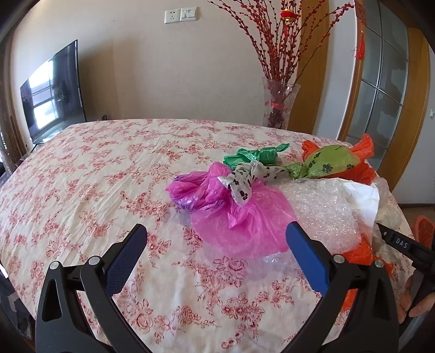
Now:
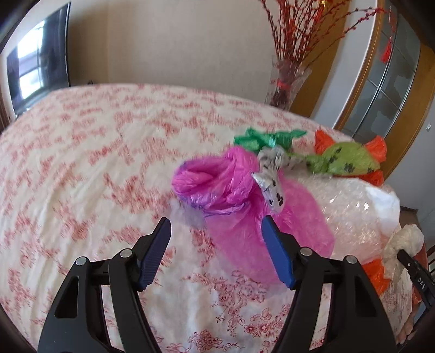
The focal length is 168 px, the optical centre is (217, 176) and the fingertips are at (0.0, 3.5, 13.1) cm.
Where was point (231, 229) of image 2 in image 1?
[206, 218]
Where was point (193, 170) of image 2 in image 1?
[182, 181]
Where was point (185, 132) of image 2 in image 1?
[185, 157]
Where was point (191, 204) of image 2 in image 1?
[182, 207]
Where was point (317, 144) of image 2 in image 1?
[304, 154]
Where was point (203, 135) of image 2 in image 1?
[199, 159]
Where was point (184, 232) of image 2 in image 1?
[178, 230]
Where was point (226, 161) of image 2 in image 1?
[206, 174]
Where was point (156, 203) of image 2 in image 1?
[159, 210]
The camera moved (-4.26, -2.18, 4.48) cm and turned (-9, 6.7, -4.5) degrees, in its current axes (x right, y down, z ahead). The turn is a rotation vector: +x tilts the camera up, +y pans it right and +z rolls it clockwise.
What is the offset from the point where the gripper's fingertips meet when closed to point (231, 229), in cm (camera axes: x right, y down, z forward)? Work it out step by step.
Same point in image 1: (206, 218)
Lens distortion: small
With the camera's turn undone = (206, 218) rotated by (9, -6.7, 4.5) degrees = (184, 189)
Disparity in x = 184 - 231 = -47 px
Pixels from centre = 184 - 217 = -33 px
Depth = (focal length * move right - pixels from centre * move ahead) / disparity = (168 * (-4.26) - (-33) * 4.48) / (-47) = (-715.68 - (-147.84)) / (-47) = -567.84 / (-47) = 12.1 cm
Right of the camera: about 1.1 cm
Down from the camera: about 4.0 cm
Offset = (right, down, depth) - fingertips = (1.1, 4.0, 12.1) - (0.0, 3.5, 13.1) = (1.1, 0.5, -1.0) cm
Is that point where the fingertips would close? yes
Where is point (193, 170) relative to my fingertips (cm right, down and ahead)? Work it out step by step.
Same point in image 1: (182, 181)
Lens distortion: small
With the camera's turn undone = (182, 181) rotated by (9, -6.7, 4.5) degrees = (161, 151)
Disparity in x = 161 - 193 = -32 px
Pixels from centre = 161 - 217 = -56 px
Depth = (focal length * move right - pixels from centre * move ahead) / disparity = (168 * (-4.26) - (-56) * 4.48) / (-32) = (-715.68 - (-250.88)) / (-32) = -464.8 / (-32) = 14.5 cm
Right of the camera = (x - centre x) * depth / focal length = (193 - 217) * 14.5 / 168 = -2.1 cm
Down from the camera = (y - centre y) * depth / focal length = (170 - 176) * 14.5 / 168 = -0.5 cm
Offset = (right, down, depth) - fingertips = (-2.1, -0.5, 14.5) - (0.0, 3.5, 13.1) = (-2.1, -4.0, 1.4) cm
Is that point where the fingertips would close? no
